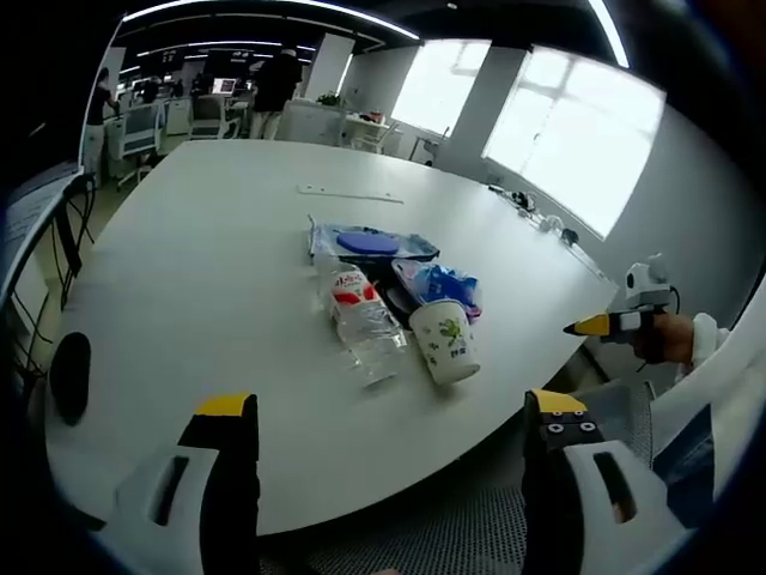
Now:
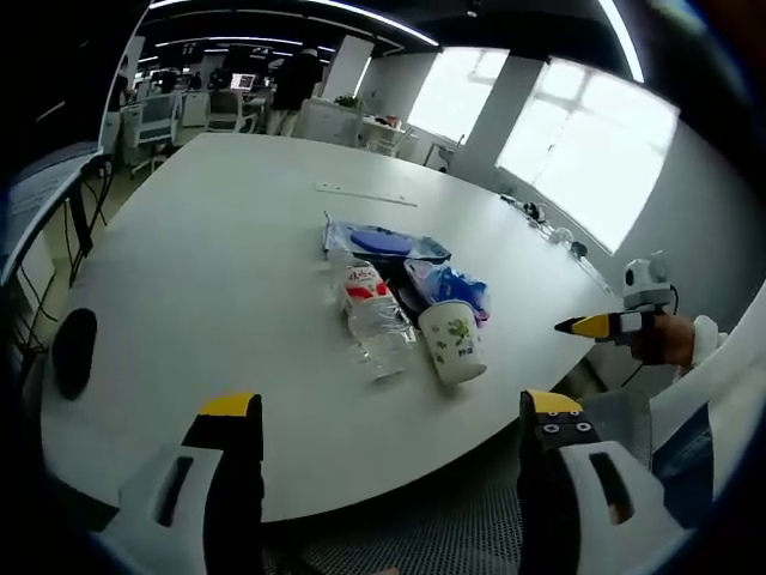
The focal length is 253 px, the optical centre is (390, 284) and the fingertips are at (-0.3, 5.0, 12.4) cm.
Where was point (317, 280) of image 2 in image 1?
[305, 286]
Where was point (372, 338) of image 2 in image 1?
[362, 343]
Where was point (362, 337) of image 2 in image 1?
[351, 343]
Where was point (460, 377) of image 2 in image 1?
[453, 378]
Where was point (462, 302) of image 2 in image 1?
[453, 301]
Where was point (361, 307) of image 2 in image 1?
[350, 312]
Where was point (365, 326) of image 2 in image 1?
[354, 332]
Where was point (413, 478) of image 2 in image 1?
[411, 483]
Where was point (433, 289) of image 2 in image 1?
[423, 288]
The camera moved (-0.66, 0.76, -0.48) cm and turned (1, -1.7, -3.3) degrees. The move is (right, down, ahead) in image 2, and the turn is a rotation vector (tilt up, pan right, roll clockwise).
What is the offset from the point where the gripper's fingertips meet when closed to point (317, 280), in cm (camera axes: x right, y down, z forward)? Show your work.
Same point in image 1: (305, 286)
Lens distortion: small
With the camera's turn undone = (305, 286) rotated by (-1, 1.7, 3.3) degrees = (313, 286)
Parallax in y = 286 − 280 = 6 px, too small to triangulate
Estimated depth ≈ 32.6 cm
Right of the camera ≈ -9.7 cm
Down from the camera ≈ -0.5 cm
From the fingertips = (right, down, depth) − fingertips = (-9.7, -0.5, 32.6) − (-0.3, 5.0, 12.4) = (-9.4, -5.5, 20.2) cm
Between the fingers? no
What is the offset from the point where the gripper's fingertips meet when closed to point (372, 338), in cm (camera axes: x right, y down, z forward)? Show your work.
Same point in image 1: (362, 343)
Lens distortion: small
With the camera's turn undone = (362, 343) rotated by (-1, 1.7, 3.3) degrees = (366, 346)
Parallax in y = 346 − 338 = 8 px, too small to triangulate
Estimated depth ≈ 26.8 cm
Right of the camera = (x − centre x) × depth ÷ focal length = (372 − 390) × 26.8 ÷ 253 = -1.9 cm
Down from the camera = (y − centre y) × depth ÷ focal length = (338 − 284) × 26.8 ÷ 253 = 5.7 cm
From the fingertips = (right, down, depth) − fingertips = (-1.9, 5.7, 26.8) − (-0.3, 5.0, 12.4) = (-1.6, 0.7, 14.4) cm
Between the fingers? no
